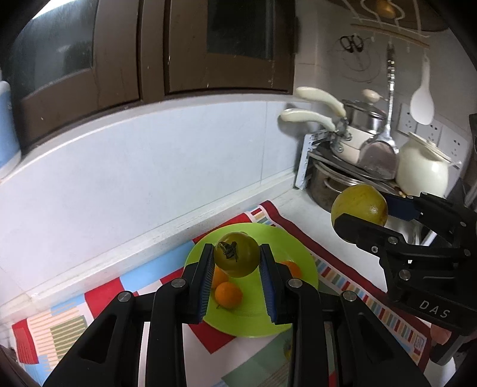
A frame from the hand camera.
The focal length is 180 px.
The green fruit located at x=237, y=251 sits 10 cm from the camera.
The width across the green fruit located at x=237, y=251 works out to 3 cm.
